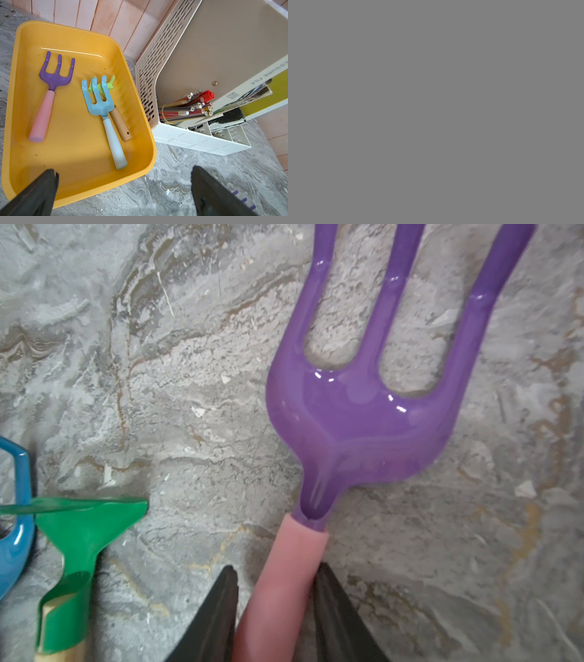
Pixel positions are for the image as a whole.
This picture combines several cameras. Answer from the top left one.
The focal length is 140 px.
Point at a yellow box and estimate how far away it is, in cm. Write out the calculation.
Pixel: (73, 149)
Edge pixels: (75, 202), (91, 31)
Size in the image = sqrt((91 - 75)^2 + (202 - 31)^2) = 172 px
Actual size: about 34.8 cm
Distance from the camera = focal length * actual size / size in the image = 140 * 34.8 / 172 = 28.3 cm
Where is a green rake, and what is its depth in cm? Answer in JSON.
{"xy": [112, 80], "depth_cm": 38.4}
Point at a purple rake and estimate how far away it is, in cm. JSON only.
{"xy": [54, 76], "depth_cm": 33.3}
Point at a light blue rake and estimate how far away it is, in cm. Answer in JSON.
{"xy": [99, 106], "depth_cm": 33.8}
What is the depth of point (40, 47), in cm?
35.9
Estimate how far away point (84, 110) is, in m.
0.332
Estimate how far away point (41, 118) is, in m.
0.265
